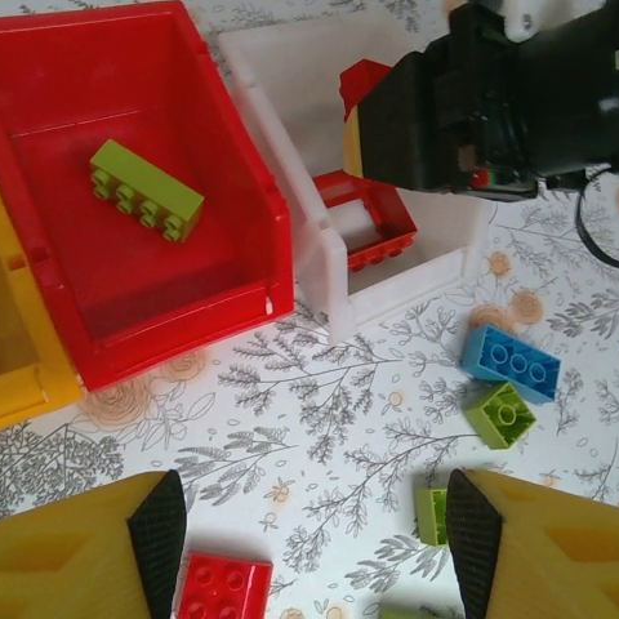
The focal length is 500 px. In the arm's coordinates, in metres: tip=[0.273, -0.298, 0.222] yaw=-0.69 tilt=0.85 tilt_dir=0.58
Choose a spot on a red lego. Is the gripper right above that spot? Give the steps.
Red lego: at (226, 587)
Spot straight below the gripper: (196, 493)
Offset right in the image ≈ 0.015 m
Offset up in the image ≈ -0.045 m
Image right, in the arm's axes = (cos(yaw), sin(yaw)) = (cos(-0.69), sin(-0.69)) = (0.771, -0.637)
Image up, in the arm's axes = (-sin(yaw), cos(yaw)) = (0.637, 0.771)
Move = offset right · image right + offset up · image up = 0.015 · (0.771, -0.637) + (-0.045) · (0.637, 0.771) = (-0.017, -0.044) m
Target = tip + move = (0.273, -0.298) + (-0.017, -0.044) = (0.256, -0.342) m
Length of the move = √((-0.017)² + (-0.044)²) = 0.047 m
Lined up (within 0.02 m)? 0.047 ≥ 0.02, so no
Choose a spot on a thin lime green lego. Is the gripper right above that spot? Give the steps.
Thin lime green lego: at (145, 192)
Spot straight below the gripper: (196, 493)
Offset right in the image ≈ -0.044 m
Offset up in the image ≈ 0.161 m
Image right, in the arm's axes = (cos(yaw), sin(yaw)) = (cos(-0.69), sin(-0.69)) = (0.771, -0.637)
Image up, in the arm's axes = (-sin(yaw), cos(yaw)) = (0.637, 0.771)
Move = offset right · image right + offset up · image up = -0.044 · (0.771, -0.637) + 0.161 · (0.637, 0.771) = (0.069, 0.152) m
Target = tip + move = (0.273, -0.298) + (0.069, 0.152) = (0.342, -0.146) m
Length of the move = √(0.069² + 0.152²) = 0.167 m
Lined up (within 0.02 m)? 0.167 ≥ 0.02, so no
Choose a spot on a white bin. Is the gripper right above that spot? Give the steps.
White bin: at (285, 65)
Spot straight below the gripper: (196, 493)
Offset right in the image ≈ 0.032 m
Offset up in the image ≈ 0.252 m
Image right, in the arm's axes = (cos(yaw), sin(yaw)) = (cos(-0.69), sin(-0.69)) = (0.771, -0.637)
Image up, in the arm's axes = (-sin(yaw), cos(yaw)) = (0.637, 0.771)
Move = offset right · image right + offset up · image up = 0.032 · (0.771, -0.637) + 0.252 · (0.637, 0.771) = (0.185, 0.174) m
Target = tip + move = (0.273, -0.298) + (0.185, 0.174) = (0.458, -0.124) m
Length of the move = √(0.185² + 0.174²) = 0.254 m
Lined up (within 0.02 m)? 0.254 ≥ 0.02, so no
